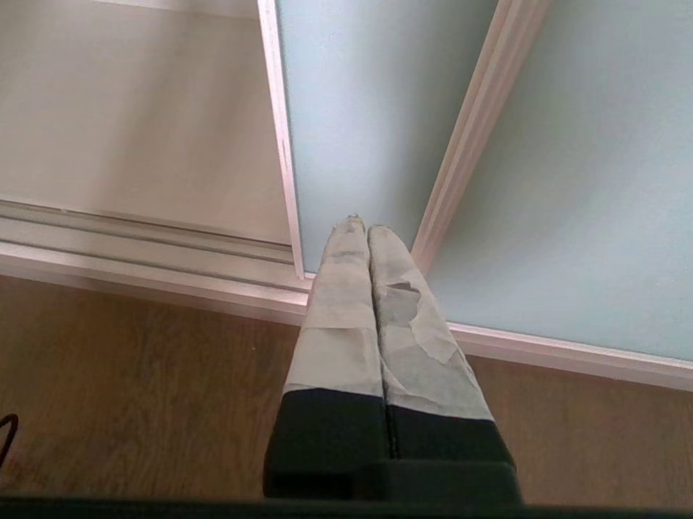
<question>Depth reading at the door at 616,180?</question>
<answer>around 36.6 centimetres</answer>
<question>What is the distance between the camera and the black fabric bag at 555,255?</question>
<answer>black fabric bag not visible</answer>
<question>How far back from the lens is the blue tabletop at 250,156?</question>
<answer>not visible</answer>
